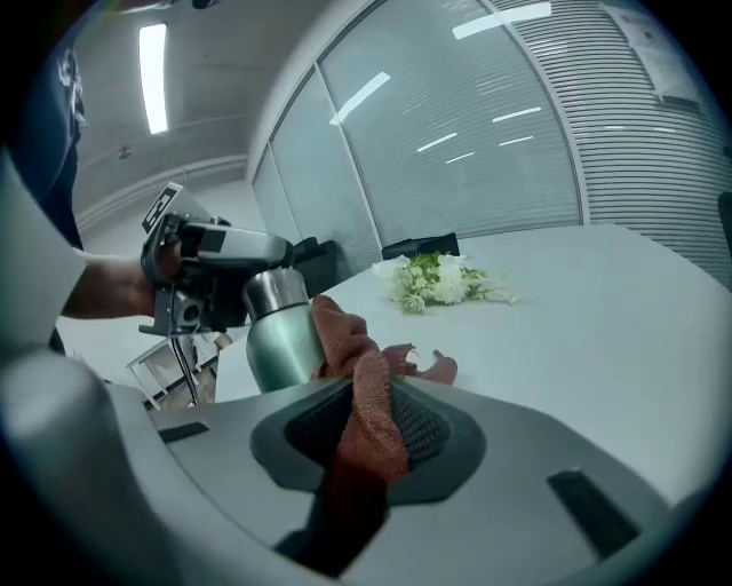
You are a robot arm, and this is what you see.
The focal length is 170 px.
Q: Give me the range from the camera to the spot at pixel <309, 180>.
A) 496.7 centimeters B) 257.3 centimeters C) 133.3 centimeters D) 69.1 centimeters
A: C
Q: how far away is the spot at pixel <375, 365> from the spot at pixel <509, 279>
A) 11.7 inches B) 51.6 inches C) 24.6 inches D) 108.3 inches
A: A
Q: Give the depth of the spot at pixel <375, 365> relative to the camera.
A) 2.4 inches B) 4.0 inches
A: B
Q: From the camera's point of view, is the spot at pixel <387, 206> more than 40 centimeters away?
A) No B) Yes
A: B
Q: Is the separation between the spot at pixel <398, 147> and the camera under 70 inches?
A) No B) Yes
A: B
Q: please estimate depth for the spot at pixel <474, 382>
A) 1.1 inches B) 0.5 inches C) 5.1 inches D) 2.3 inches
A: C
